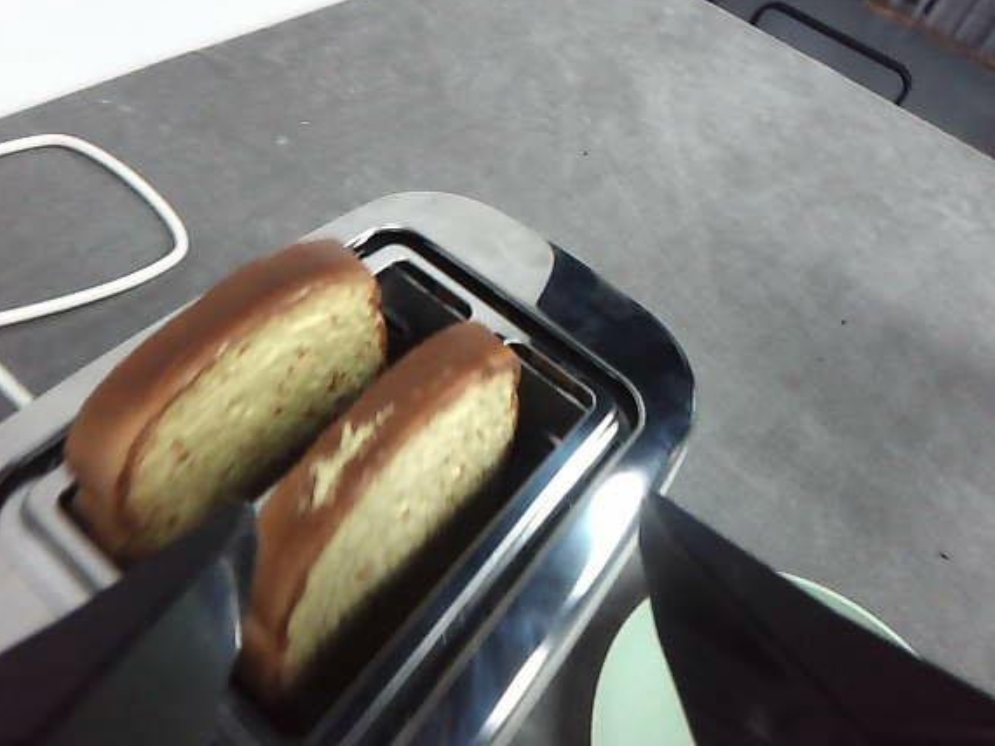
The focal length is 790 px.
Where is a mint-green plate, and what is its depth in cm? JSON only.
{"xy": [636, 706], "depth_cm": 38.4}
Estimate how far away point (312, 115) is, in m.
0.649
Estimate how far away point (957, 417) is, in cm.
56.6
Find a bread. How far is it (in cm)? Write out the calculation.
Position in the image: (196, 422)
Endpoints: (79, 512), (375, 280)
Apparent span = √((375 - 79)² + (512 - 280)²) = 376 px
Physical span ≈ 10.3 cm
Distance from the camera = focal length × physical span / apparent span = 790 × 10.3 / 376 = 21.6 cm
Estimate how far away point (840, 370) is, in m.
0.575
